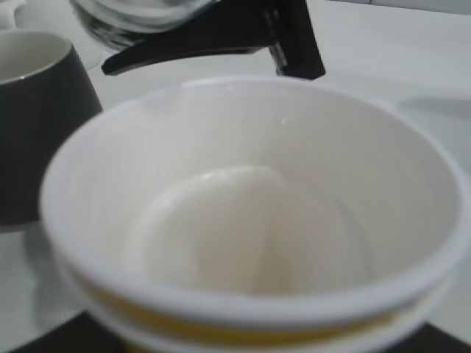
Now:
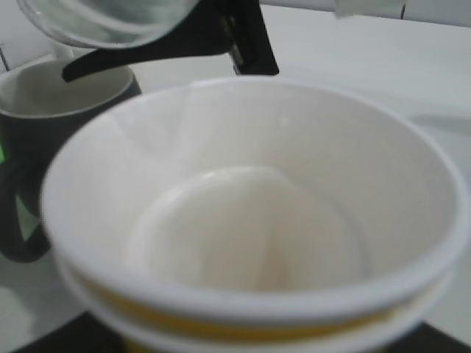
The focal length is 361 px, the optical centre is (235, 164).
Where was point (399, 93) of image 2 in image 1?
[365, 73]
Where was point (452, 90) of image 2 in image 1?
[417, 70]
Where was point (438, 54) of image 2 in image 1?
[404, 36]
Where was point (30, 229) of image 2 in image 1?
out of view
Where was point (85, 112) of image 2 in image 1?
[10, 84]
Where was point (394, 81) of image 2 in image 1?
[360, 61]
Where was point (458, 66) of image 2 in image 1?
[423, 47]
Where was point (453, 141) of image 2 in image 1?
[418, 119]
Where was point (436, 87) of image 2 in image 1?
[402, 67]
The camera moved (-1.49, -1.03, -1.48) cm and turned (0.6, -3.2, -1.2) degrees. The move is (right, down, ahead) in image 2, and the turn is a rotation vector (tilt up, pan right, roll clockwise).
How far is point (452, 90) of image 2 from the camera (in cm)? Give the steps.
In image 1: (417, 70)
Lens distortion: small
With the camera's turn undone = (417, 70) rotated by (-0.6, 3.2, 1.2) degrees = (444, 75)
Disparity in y = 75 - 90 = -15 px
Pixels from centre = 75 - 164 = -89 px
Depth = (focal length · move down - pixels from centre · move ahead) / disparity = (361 · (-1.03) - (-89) · (-1.48)) / (-15) = (-371.83 - 131.72) / (-15) = -503.55 / (-15) = 33.6 cm
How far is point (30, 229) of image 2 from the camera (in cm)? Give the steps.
In image 1: out of view, so can't triangulate
Depth ≈ 20.9 cm
